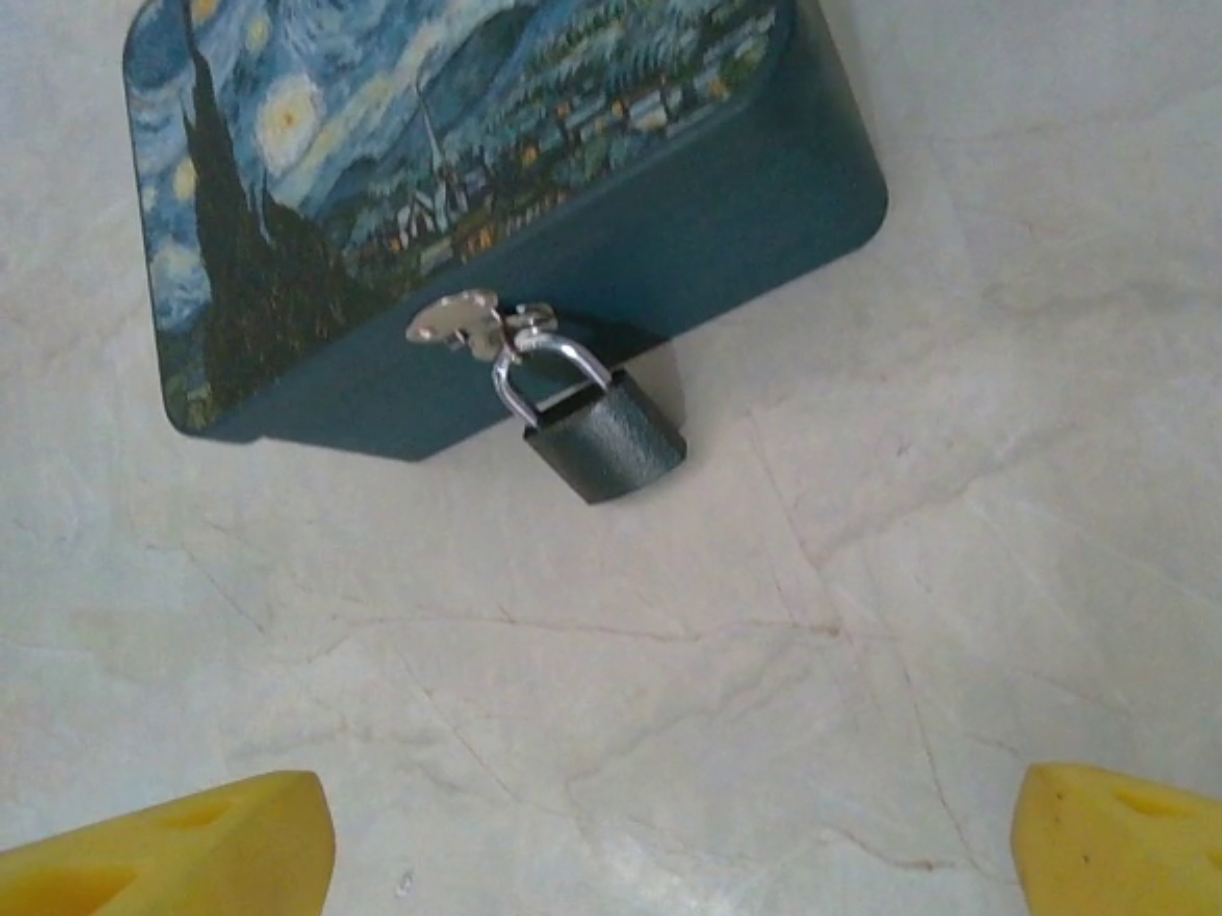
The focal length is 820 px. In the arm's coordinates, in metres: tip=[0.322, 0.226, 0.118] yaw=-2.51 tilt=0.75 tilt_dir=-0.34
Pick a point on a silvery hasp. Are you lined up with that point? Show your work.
Silvery hasp: pixel (463, 321)
Where the gripper would land if lowered straight down: (884, 713)
Gap right in the picture ≈ -0.071 m
Gap up in the picture ≈ 0.084 m
Picture right, in the arm's axes = (cos(yaw), sin(yaw)) = (cos(-2.51), sin(-2.51)) = (-0.807, -0.590)
Picture up, in the arm's axes = (-sin(yaw), cos(yaw)) = (0.590, -0.807)
Move = gap right · picture right + gap up · picture up = -0.071 · (-0.807, -0.590) + 0.084 · (0.590, -0.807) = (0.107, -0.026) m
Target = tip + move = (0.322, 0.226) + (0.107, -0.026) = (0.429, 0.200) m
Length of the move = √(0.107² + (-0.026)²) = 0.110 m
Lined up (within 0.02 m)? 0.110 ≥ 0.02, so no
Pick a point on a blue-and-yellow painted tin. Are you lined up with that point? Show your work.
Blue-and-yellow painted tin: pixel (481, 188)
Where the gripper would land if lowered straight down: (884, 713)
Gap right in the picture ≈ -0.053 m
Gap up in the picture ≈ 0.103 m
Picture right, in the arm's axes = (cos(yaw), sin(yaw)) = (cos(-2.51), sin(-2.51)) = (-0.807, -0.590)
Picture up, in the arm's axes = (-sin(yaw), cos(yaw)) = (0.590, -0.807)
Move = gap right · picture right + gap up · picture up = -0.053 · (-0.807, -0.590) + 0.103 · (0.590, -0.807) = (0.104, -0.052) m
Target = tip + move = (0.322, 0.226) + (0.104, -0.052) = (0.426, 0.174) m
Length of the move = √(0.104² + (-0.052)²) = 0.116 m
Lined up (within 0.02 m)? 0.116 ≥ 0.02, so no
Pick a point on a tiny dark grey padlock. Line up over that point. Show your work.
Tiny dark grey padlock: pixel (606, 442)
Where the gripper would land if lowered straight down: (884, 713)
Gap right in the picture ≈ -0.059 m
Gap up in the picture ≈ 0.064 m
Picture right, in the arm's axes = (cos(yaw), sin(yaw)) = (cos(-2.51), sin(-2.51)) = (-0.807, -0.590)
Picture up, in the arm's axes = (-sin(yaw), cos(yaw)) = (0.590, -0.807)
Move = gap right · picture right + gap up · picture up = -0.059 · (-0.807, -0.590) + 0.064 · (0.590, -0.807) = (0.085, -0.017) m
Target = tip + move = (0.322, 0.226) + (0.085, -0.017) = (0.407, 0.209) m
Length of the move = √(0.085² + (-0.017)²) = 0.087 m
Already lined up (within 0.02 m)? 0.087 ≥ 0.02, so no
